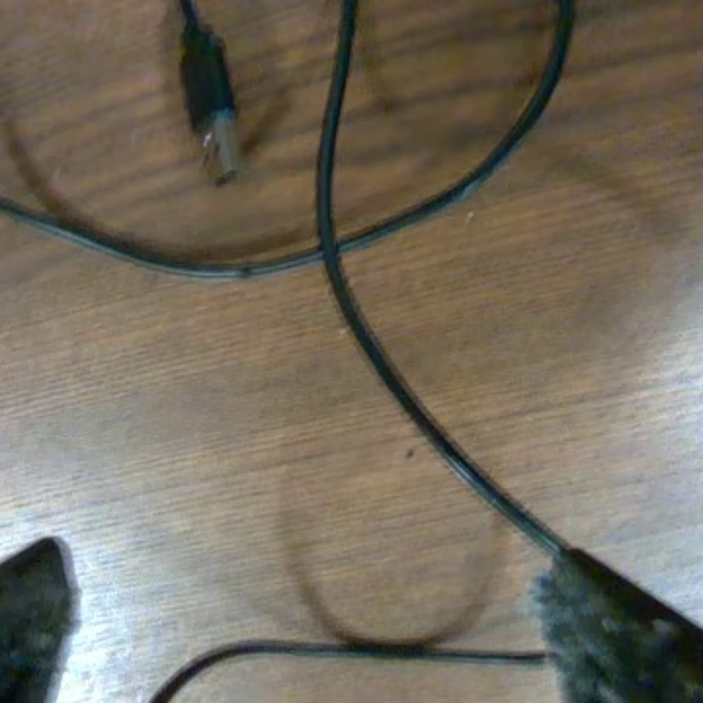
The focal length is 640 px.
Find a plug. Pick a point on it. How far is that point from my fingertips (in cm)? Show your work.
Where the fingertips would meet: pixel (317, 577), depth: about 9.5 cm
Plug: pixel (202, 65), depth: about 14.3 cm
Forward = object depth - fingertip depth = 14.3 - 9.5 = 4.8 cm
Right of the fingertips: about -2.7 cm
Down from the fingertips: about -9.9 cm
Distance = sqrt(forward^2 + right^2 + down^2) = sqrt(4.8^2 + (-2.7)^2 + (-9.9)^2) = 11.3 cm
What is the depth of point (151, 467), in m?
0.175
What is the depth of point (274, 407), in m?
0.169
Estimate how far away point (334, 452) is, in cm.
17.1
